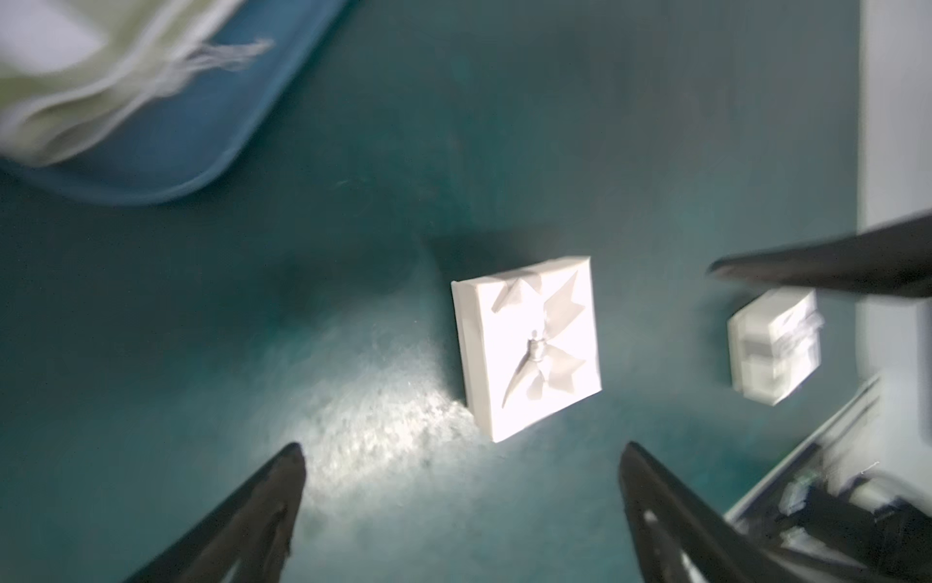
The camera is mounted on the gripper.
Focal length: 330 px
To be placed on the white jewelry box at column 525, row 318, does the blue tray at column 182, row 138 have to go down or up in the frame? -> down
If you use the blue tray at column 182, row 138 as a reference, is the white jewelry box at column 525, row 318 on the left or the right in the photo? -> right
